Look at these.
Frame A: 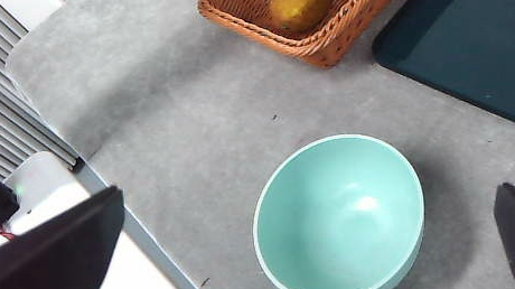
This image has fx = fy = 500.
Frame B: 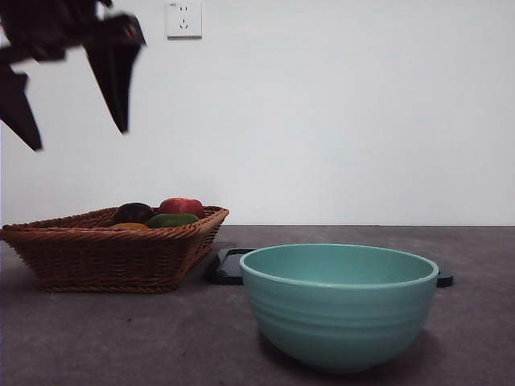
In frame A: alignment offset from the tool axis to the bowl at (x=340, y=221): Right 1 inch, then down 7 inches
